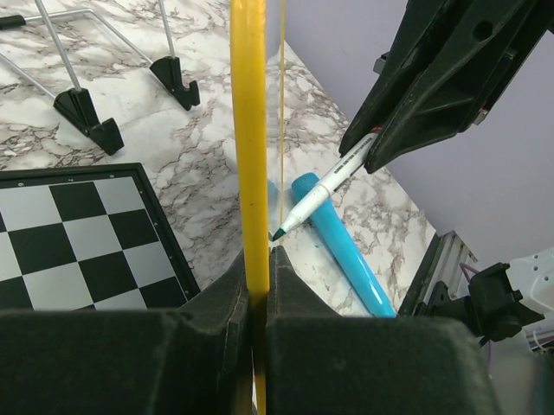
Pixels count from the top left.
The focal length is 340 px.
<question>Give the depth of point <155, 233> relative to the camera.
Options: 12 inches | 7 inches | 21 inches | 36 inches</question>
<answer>12 inches</answer>
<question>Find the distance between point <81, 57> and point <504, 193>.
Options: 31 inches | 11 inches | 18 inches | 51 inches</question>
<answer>31 inches</answer>
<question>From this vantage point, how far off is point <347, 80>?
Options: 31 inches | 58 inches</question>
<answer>31 inches</answer>
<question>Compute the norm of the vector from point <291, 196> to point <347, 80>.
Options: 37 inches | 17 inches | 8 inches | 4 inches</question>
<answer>17 inches</answer>
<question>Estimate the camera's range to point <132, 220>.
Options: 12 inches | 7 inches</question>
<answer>12 inches</answer>
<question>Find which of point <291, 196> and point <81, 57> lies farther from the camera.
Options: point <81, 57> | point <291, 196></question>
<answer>point <291, 196></answer>
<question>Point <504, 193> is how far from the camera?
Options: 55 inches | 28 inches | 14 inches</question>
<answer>28 inches</answer>
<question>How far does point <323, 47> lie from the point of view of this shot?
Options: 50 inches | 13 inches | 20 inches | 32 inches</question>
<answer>32 inches</answer>
